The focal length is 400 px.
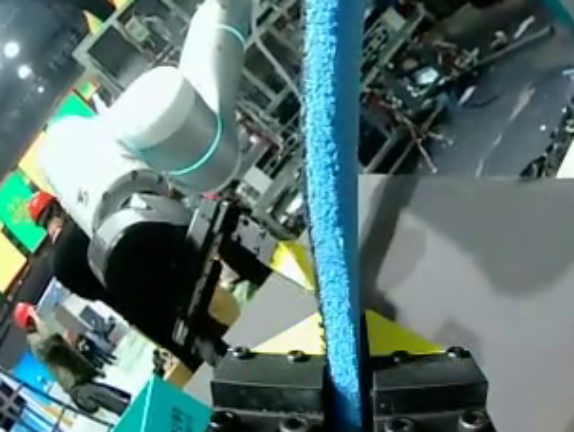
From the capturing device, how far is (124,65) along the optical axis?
6.964ft

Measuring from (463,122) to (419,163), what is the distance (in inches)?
15.46

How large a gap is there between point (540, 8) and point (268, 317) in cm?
291.7

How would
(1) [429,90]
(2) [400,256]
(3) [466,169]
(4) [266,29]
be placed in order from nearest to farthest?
1. (2) [400,256]
2. (3) [466,169]
3. (4) [266,29]
4. (1) [429,90]

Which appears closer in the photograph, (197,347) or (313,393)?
(313,393)

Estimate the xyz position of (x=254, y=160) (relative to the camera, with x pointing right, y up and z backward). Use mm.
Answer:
(-202, 340, -2464)

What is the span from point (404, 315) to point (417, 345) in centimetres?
39.6

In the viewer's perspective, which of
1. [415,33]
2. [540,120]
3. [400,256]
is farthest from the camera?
[415,33]

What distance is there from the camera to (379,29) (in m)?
2.486

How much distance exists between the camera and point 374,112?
2.519 metres

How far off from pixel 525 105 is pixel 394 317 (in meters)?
1.861

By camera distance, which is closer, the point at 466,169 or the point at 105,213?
the point at 105,213

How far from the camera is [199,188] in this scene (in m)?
0.483

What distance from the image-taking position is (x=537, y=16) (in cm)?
222.6

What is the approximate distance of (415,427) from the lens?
67mm

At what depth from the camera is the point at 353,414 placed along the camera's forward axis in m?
0.081

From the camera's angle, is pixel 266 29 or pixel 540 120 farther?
pixel 266 29

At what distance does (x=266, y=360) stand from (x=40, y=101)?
24.693 feet

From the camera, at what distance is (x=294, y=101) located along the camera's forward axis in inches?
94.02

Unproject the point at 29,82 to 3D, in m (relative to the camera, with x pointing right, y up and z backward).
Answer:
(-4.637, 2.072, -5.684)

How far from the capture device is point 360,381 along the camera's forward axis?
8.2 centimetres

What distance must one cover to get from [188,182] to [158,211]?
16.8cm

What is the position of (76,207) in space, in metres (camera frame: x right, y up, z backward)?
(-0.208, 0.002, -0.356)
